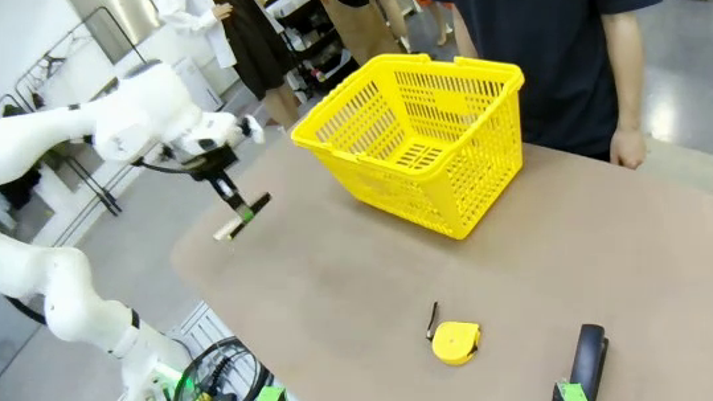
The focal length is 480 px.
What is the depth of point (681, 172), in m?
1.792
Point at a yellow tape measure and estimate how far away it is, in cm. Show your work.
Pixel: (455, 343)
Opposite edges: (431, 344), (478, 344)
Size in pixels = 478 − 431 = 47 px
True size ≈ 6.4 cm
Distance from the camera = focal length × true size / size in pixels = 480 × 6.4 / 47 = 65.4 cm
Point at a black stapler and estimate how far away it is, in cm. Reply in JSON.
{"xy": [590, 360], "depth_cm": 51.3}
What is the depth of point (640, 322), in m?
0.567
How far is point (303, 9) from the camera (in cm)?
288.3
